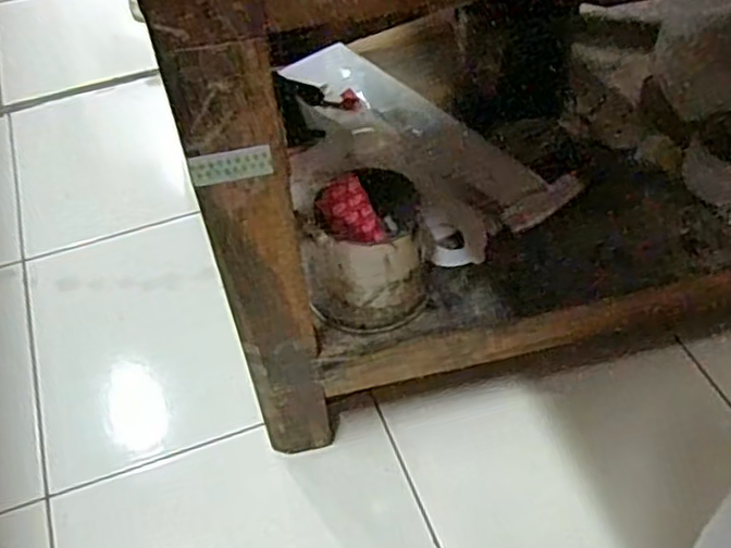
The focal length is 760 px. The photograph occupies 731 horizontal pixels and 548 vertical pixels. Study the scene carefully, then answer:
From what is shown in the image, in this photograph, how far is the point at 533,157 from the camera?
2.334ft

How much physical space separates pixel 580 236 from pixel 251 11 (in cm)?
38.8

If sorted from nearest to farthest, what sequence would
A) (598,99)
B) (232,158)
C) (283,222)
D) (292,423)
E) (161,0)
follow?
(161,0) → (232,158) → (283,222) → (292,423) → (598,99)

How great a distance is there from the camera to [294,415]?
632 mm

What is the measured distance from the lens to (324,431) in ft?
2.185

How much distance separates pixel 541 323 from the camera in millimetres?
629

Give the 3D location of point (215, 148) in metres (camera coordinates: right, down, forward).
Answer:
(-0.081, -0.068, 0.410)

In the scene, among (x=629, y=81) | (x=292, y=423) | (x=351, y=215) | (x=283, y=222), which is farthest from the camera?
(x=629, y=81)

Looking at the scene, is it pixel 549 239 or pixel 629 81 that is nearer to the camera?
pixel 549 239

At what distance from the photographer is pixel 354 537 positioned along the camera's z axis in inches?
24.87

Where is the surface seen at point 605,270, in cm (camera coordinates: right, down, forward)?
(20.3, -0.3, 64.4)

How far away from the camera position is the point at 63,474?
69.7cm

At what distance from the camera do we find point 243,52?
1.238 feet

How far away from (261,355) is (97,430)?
0.901 ft

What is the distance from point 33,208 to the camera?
932mm

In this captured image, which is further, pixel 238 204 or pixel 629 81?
pixel 629 81

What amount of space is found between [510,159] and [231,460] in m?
0.375

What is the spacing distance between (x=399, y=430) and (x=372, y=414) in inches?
1.15

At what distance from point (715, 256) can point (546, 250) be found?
14.2cm

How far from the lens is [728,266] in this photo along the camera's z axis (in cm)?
63.9

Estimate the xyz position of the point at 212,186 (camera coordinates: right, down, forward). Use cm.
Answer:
(-8.7, -5.0, 43.2)

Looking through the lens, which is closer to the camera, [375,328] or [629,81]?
[375,328]

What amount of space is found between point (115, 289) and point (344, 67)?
344 mm
